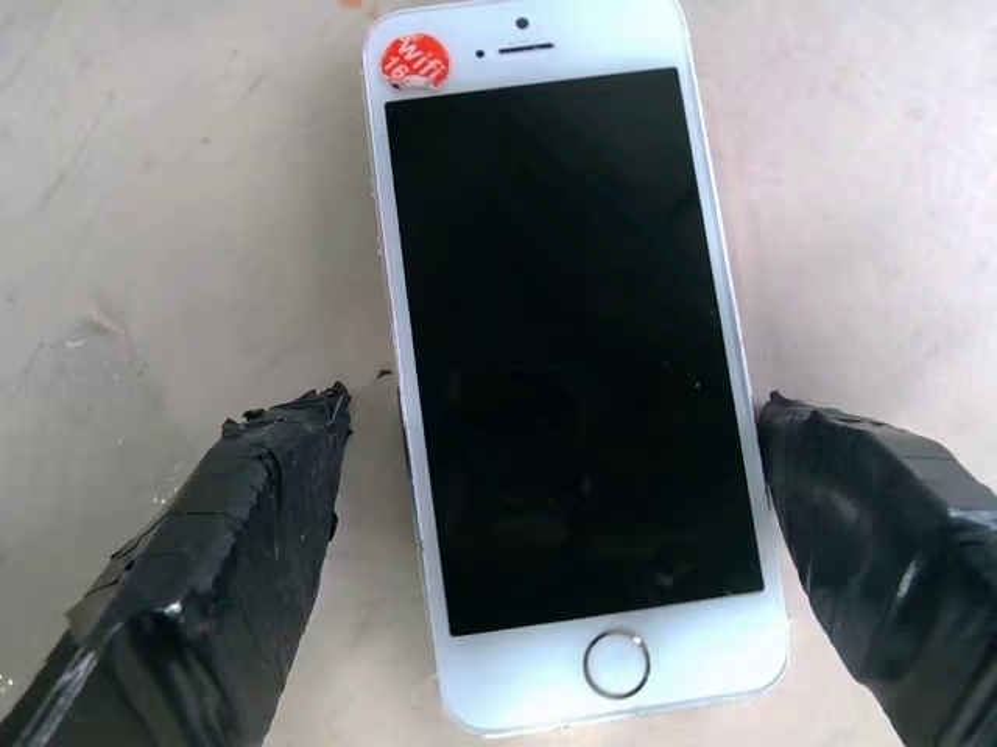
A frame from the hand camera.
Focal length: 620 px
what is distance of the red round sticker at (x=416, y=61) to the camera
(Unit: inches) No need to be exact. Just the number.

4

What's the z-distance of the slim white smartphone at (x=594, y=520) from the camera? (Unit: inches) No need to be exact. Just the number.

4

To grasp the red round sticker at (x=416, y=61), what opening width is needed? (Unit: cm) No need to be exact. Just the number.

1

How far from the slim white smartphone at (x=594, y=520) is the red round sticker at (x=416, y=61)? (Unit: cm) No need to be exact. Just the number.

8

